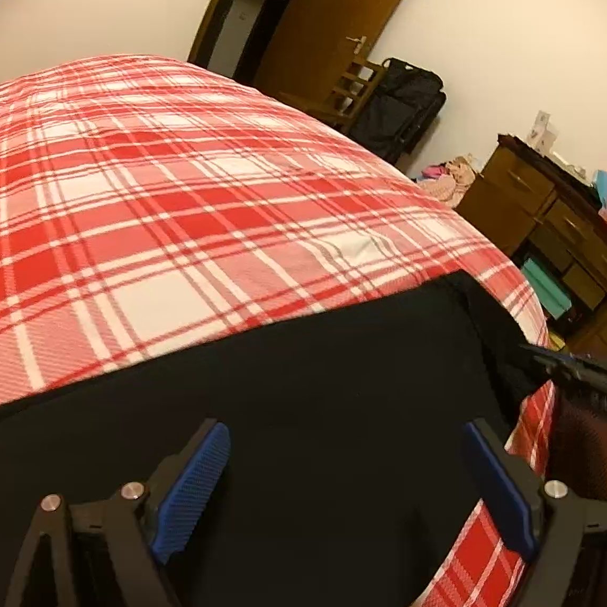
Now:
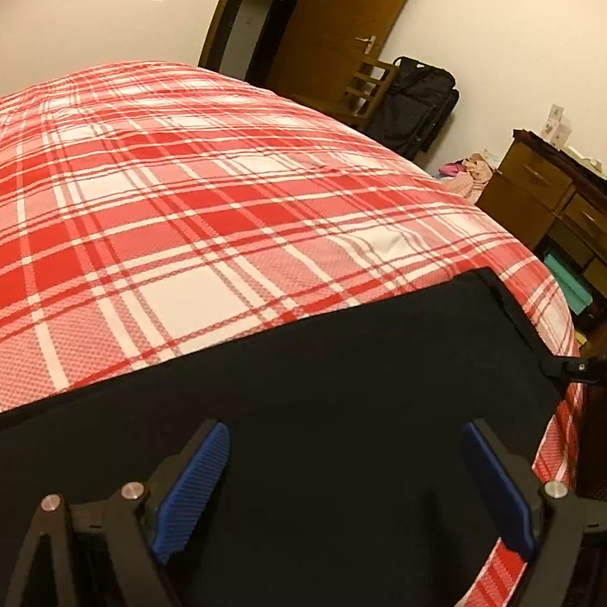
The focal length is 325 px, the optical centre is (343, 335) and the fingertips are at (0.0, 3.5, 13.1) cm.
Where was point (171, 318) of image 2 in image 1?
[140, 321]
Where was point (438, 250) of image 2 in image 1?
[409, 255]
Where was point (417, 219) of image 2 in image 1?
[390, 224]
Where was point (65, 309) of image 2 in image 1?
[42, 310]
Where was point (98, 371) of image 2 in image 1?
[72, 372]
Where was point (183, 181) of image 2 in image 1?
[160, 182]
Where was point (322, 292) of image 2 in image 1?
[288, 298]
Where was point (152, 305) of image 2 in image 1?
[124, 308]
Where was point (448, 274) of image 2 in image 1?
[417, 280]
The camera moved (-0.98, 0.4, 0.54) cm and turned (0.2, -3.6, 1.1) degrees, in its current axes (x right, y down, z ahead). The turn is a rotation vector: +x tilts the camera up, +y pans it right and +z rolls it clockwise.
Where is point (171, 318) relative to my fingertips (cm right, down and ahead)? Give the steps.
In image 1: (140, 321)
Lens distortion: too large to triangulate
Estimated depth ≈ 15.0 cm
Right of the camera ≈ -8.8 cm
Down from the camera ≈ -0.9 cm
From the fingertips = (right, down, depth) - fingertips = (-8.8, -0.9, 15.0) - (0.0, 3.5, 13.1) = (-8.8, -4.4, 1.9) cm
Between the fingers? no
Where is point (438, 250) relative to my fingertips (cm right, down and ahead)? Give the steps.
In image 1: (409, 255)
Lens distortion: small
Without the rotation = (409, 255) rotated by (-0.2, 3.6, -1.1) degrees = (429, 254)
Disparity in x = 429 - 438 = -9 px, too small to triangulate
Estimated depth ≈ 29.8 cm
Right of the camera ≈ 9.3 cm
Down from the camera ≈ -8.3 cm
From the fingertips = (right, down, depth) - fingertips = (9.3, -8.3, 29.8) - (0.0, 3.5, 13.1) = (9.3, -11.8, 16.7) cm
Between the fingers? no
